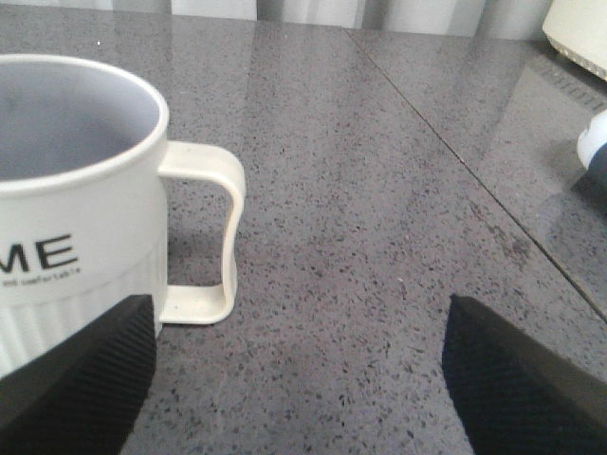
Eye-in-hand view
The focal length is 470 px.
Input: From where this photo was taken, how far away is the point at <428, 361>? (in cm)
Output: The point at <428, 361> sits about 20.4 cm away.
Input: Can you measure the point at <428, 361> to the point at <286, 360>? (in cm)
Output: roughly 6.2 cm
Input: Range to the point at <286, 360>? (in cm)
Output: Around 19.6 cm.
Input: Depth of the point at <523, 209> from the viewer? (in cm)
Output: Looks like 30.7 cm.
Input: Tell me the distance from the viewpoint to the point at <301, 170>. (in cm)
Output: Maybe 31.0 cm.
Input: How far from the camera would you say the point at <179, 300> is? (in cm)
Output: Maybe 19.4 cm.
